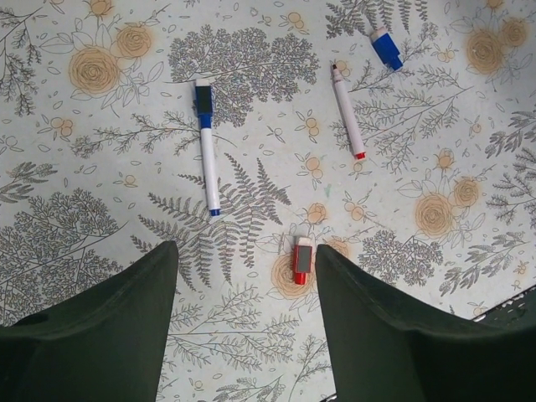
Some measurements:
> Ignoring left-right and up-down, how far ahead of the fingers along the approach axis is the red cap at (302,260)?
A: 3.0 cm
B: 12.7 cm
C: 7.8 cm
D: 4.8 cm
C
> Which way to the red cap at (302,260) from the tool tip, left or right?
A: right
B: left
A
